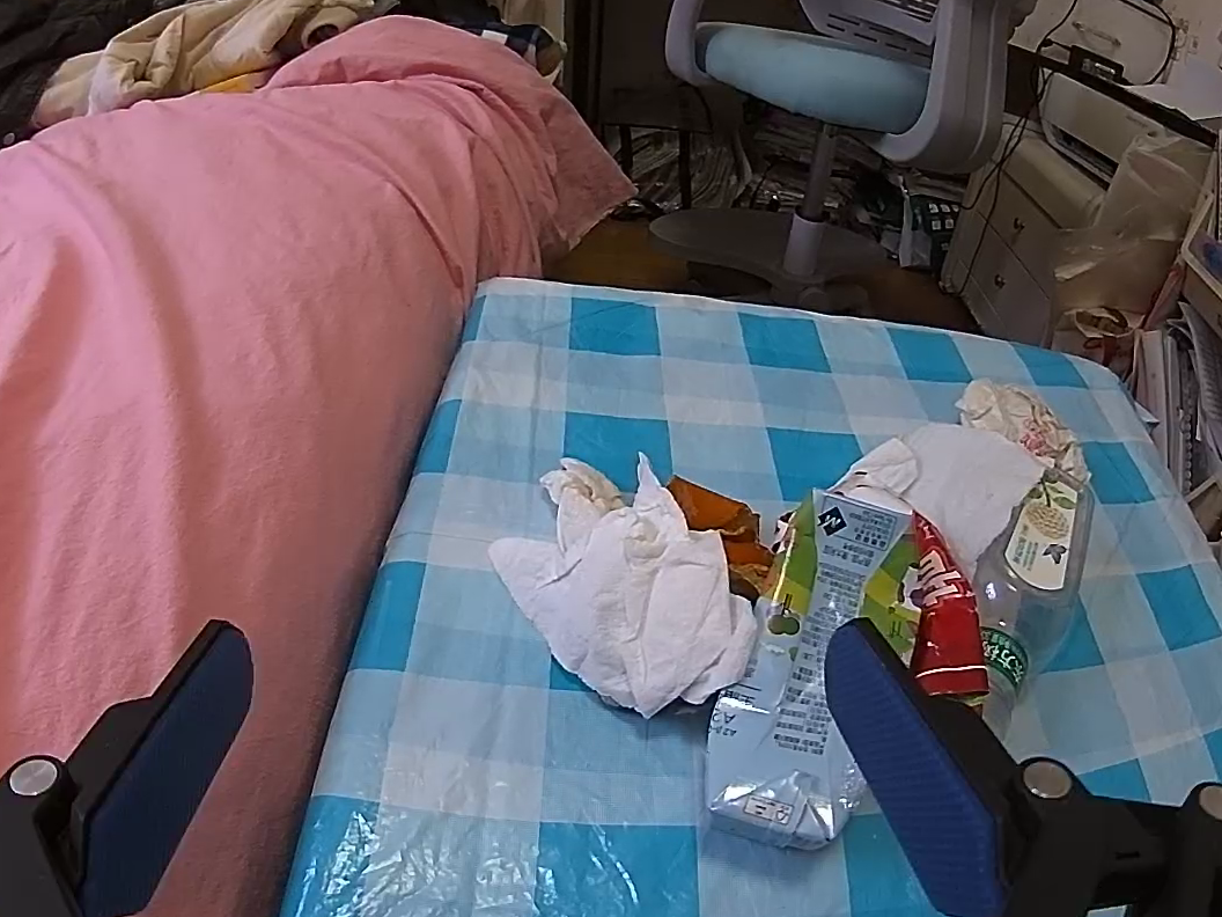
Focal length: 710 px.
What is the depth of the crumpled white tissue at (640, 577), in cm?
27.2
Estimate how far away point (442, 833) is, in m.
0.215
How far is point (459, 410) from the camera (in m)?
0.377
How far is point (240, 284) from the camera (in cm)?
37.7
